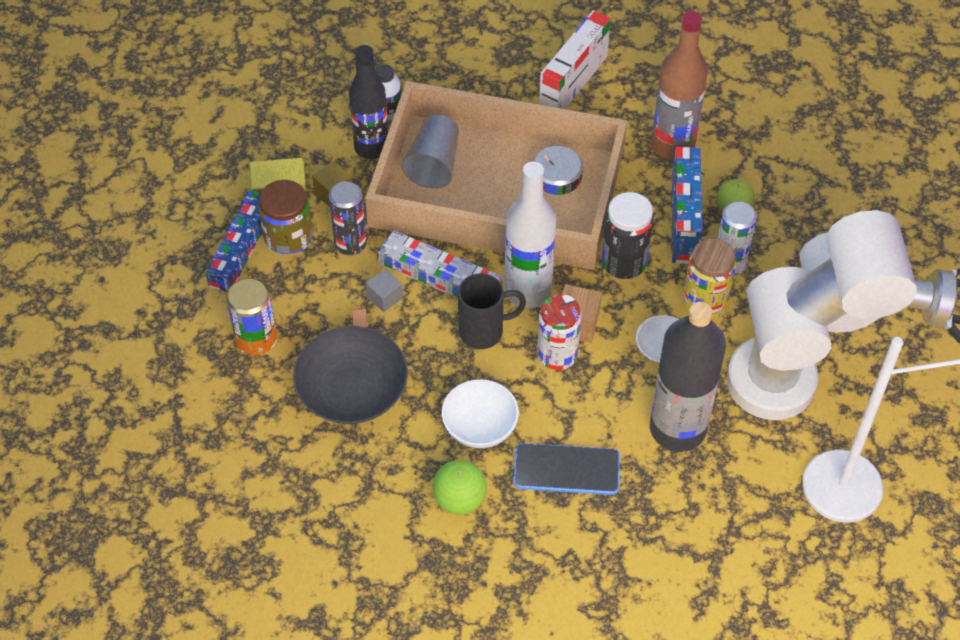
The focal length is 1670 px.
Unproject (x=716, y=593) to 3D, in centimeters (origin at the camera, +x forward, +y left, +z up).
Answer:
(238.0, -33.7, -39.0)

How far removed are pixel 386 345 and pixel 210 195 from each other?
44.1 cm

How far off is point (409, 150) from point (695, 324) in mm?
685

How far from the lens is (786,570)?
240.1 cm

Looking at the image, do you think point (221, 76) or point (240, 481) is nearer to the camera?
point (240, 481)

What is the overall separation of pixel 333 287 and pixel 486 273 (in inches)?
9.76

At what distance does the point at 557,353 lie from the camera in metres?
2.54

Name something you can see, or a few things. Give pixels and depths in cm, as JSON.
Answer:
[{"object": "bowl", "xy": [480, 413], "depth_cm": 254.2}, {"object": "block", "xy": [384, 290], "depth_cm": 262.4}]

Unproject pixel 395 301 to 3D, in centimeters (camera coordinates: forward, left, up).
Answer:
(265.4, 13.4, 2.9)

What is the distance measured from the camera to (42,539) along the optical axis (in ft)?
7.96

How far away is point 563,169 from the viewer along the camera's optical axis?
276.7cm

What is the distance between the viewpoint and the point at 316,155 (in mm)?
2831

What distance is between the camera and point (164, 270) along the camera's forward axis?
2.70 metres

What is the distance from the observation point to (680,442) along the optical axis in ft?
8.16

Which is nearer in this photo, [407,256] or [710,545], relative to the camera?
[710,545]

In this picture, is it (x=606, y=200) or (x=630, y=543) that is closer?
(x=630, y=543)

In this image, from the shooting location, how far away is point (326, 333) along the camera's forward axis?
8.464ft

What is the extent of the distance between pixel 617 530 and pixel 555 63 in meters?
0.84
